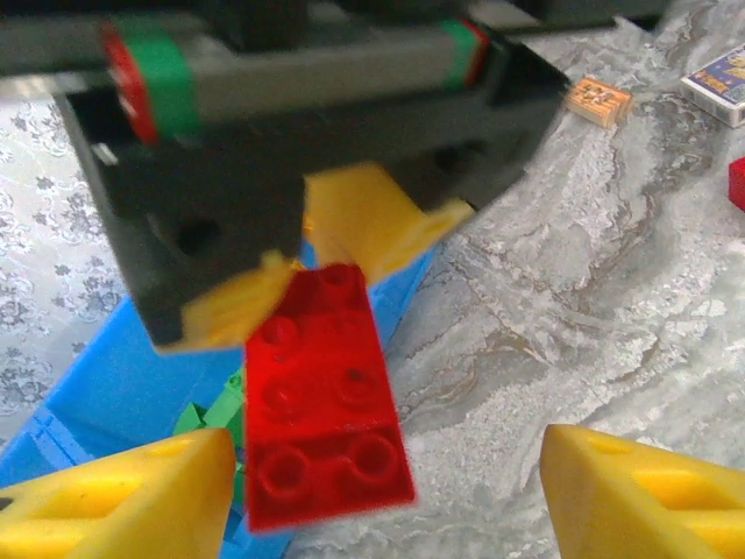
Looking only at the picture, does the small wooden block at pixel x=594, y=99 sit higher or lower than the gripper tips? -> Higher
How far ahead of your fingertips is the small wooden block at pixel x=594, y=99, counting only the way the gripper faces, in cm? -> Approximately 36.3 cm
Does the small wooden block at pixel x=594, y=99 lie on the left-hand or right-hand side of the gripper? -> Right
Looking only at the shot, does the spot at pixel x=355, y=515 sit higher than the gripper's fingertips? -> No
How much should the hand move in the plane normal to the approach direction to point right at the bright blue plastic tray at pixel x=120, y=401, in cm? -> Left: 24.0 cm, down: 20.6 cm
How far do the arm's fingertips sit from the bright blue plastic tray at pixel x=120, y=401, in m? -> Approximately 0.406 m
